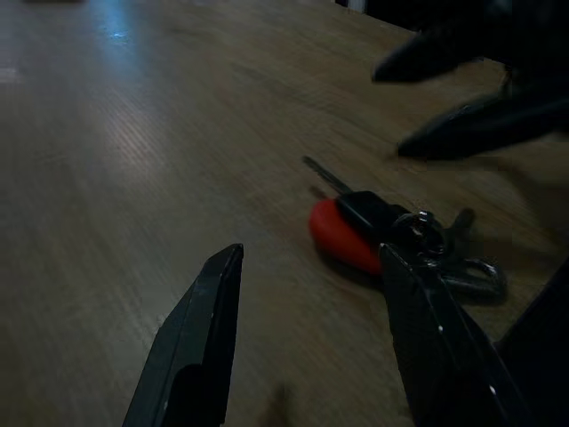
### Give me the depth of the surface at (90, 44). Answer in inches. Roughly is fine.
The camera is 15 in from the surface at (90, 44).

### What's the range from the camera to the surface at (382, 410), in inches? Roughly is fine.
Maybe 5 in.

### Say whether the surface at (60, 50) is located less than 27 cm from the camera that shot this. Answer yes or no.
no

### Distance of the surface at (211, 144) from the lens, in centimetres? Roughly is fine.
25 cm.

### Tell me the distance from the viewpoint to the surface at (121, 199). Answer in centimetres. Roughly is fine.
20 cm or so.

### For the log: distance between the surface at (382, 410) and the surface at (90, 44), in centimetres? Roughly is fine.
~42 cm

